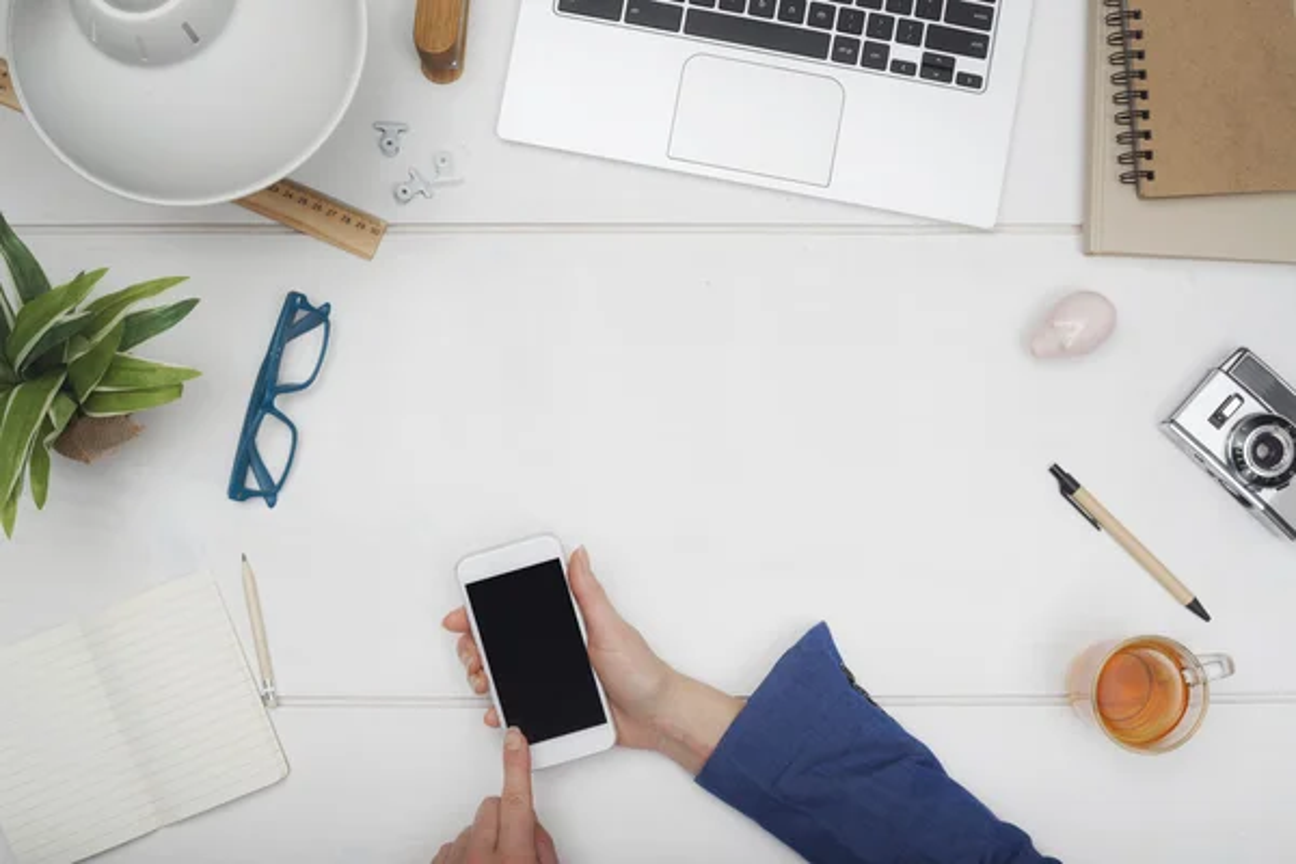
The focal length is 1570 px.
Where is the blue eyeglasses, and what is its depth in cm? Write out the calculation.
Position in the image: (268, 394)
Edges: (247, 500), (305, 297)
Apparent size = √((305 − 247)² + (500 − 297)²) = 211 px
Physical size ≈ 13.5 cm
Distance from the camera = focal length × physical size / apparent size = 1570 × 13.5 / 211 = 100.5 cm
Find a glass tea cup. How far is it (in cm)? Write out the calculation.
Position in the image: (1145, 690)
Edges: (1068, 690), (1234, 670)
Apparent size = √((1234 − 1068)² + (690 − 670)²) = 167 px
Physical size ≈ 10.5 cm
Distance from the camera = focal length × physical size / apparent size = 1570 × 10.5 / 167 = 98.7 cm
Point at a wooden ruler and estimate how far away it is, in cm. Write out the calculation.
Position in the image: (318, 217)
Edges: (249, 195), (381, 240)
Apparent size = √((381 − 249)² + (240 − 195)²) = 139 px
Physical size ≈ 9.0 cm
Distance from the camera = focal length × physical size / apparent size = 1570 × 9.0 / 139 = 101.7 cm
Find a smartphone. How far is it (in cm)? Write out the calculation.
Position in the image: (536, 649)
Edges: (500, 547), (575, 757)
Apparent size = √((575 − 500)² + (757 − 547)²) = 223 px
Physical size ≈ 14.2 cm
Distance from the camera = focal length × physical size / apparent size = 1570 × 14.2 / 223 = 100.0 cm
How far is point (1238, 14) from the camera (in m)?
1.000
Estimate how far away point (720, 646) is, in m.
1.015
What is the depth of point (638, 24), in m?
1.007
